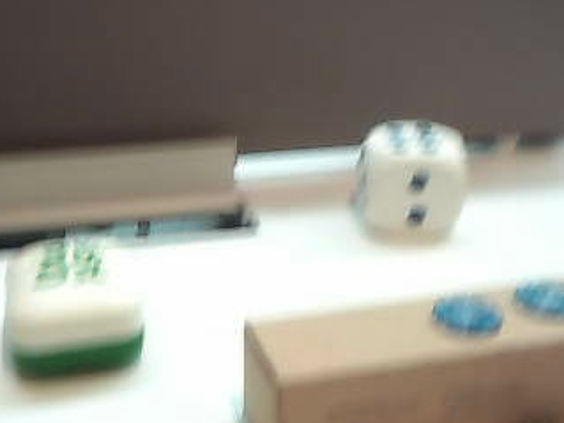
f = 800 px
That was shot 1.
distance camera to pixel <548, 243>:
0.713 m
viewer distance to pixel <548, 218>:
0.761 m
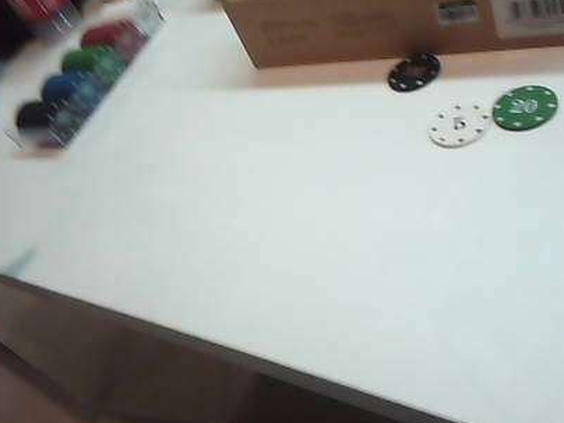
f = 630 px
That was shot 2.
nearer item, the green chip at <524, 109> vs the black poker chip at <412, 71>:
the green chip
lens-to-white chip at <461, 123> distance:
0.410 m
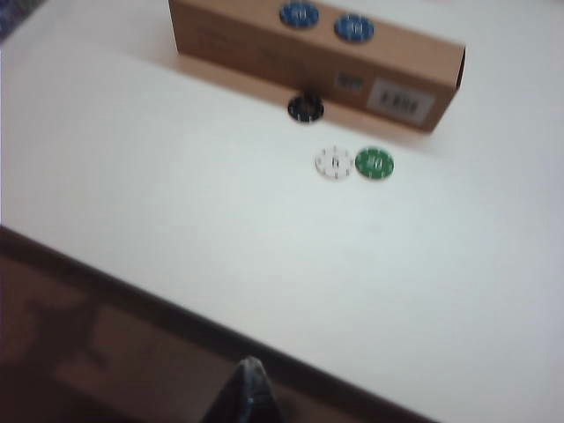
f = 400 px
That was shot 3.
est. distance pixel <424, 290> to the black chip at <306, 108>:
0.219 m
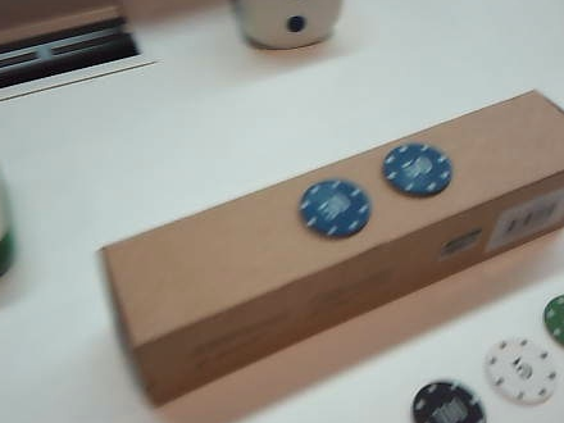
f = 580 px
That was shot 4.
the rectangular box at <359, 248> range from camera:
0.305 m
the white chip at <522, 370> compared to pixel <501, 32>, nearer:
the white chip at <522, 370>
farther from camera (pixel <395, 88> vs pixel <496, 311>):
pixel <395, 88>
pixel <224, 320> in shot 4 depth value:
0.287 m
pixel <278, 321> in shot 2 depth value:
0.368 m
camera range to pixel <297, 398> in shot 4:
0.321 m
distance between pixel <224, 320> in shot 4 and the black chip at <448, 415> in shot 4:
0.135 m
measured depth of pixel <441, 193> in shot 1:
0.697 m
